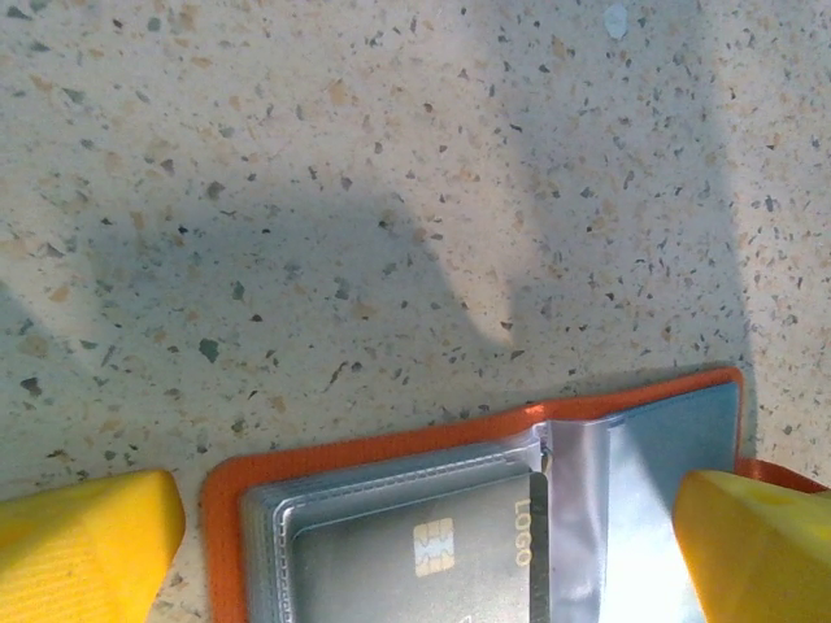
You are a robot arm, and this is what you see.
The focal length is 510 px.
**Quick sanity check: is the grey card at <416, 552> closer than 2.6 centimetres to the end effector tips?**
Yes

